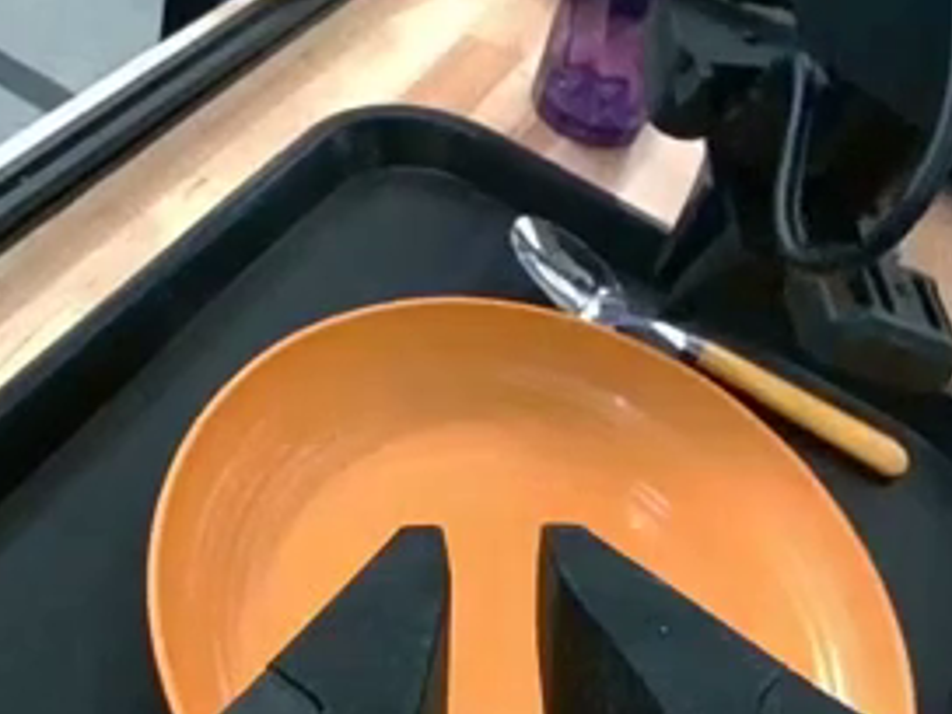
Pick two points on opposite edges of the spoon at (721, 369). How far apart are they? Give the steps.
True size ≈ 19.0 cm
Opposite edges: (513, 237), (894, 479)
Apparent size = √((894 - 513)² + (479 - 237)²) = 451 px
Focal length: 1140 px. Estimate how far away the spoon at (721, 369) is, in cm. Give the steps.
Depth = focal length · true size / apparent size = 1140 · 19.0 / 451 = 48.0 cm
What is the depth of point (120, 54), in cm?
195.4
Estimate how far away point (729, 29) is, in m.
0.34
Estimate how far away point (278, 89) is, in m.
0.55
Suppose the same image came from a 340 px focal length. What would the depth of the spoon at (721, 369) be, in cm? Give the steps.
Depth = focal length · true size / apparent size = 340 · 19.0 / 451 = 14.3 cm
